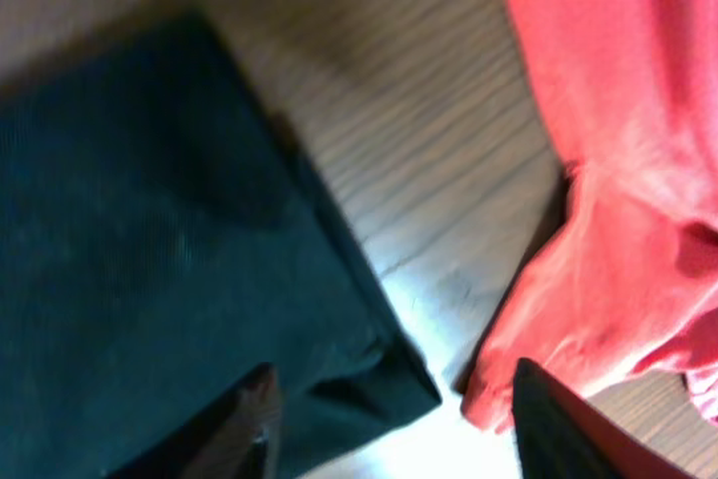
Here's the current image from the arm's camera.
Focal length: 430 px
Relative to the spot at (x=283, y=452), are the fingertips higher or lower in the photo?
higher
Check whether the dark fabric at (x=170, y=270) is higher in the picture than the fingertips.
yes
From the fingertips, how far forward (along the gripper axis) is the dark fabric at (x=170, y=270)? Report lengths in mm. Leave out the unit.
58
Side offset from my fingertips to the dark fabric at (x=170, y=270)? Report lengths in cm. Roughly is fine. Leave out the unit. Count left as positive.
8
